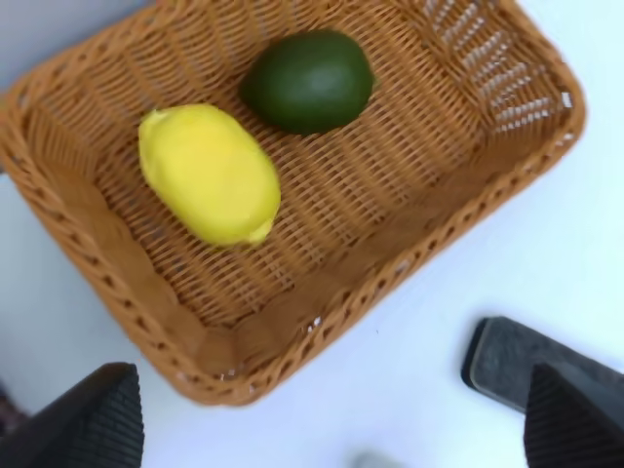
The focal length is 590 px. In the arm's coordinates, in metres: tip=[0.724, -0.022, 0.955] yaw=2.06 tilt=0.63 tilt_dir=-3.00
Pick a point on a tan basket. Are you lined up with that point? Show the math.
Tan basket: at (321, 323)
Going straight down, the gripper lands at: (236, 362)
Gap right in the image ≈ 0.041 m
Gap up in the image ≈ 0.019 m
Image right, in the arm's axes = (cos(yaw), sin(yaw)) = (cos(2.06), sin(2.06)) = (-0.470, 0.883)
Image up, in the arm's axes = (-sin(yaw), cos(yaw)) = (-0.883, -0.470)
Move = gap right * image right + gap up * image up = 0.041 * (-0.470, 0.883) + 0.019 * (-0.883, -0.470) = (-0.036, 0.027) m
New position = tip + move = (0.724, -0.022) + (-0.036, 0.027) = (0.688, 0.005) m
Length of the move = sqrt((-0.036)^2 + 0.027^2) = 0.045 m
Lined up (within 0.02 m)? 0.045 >= 0.02, so no
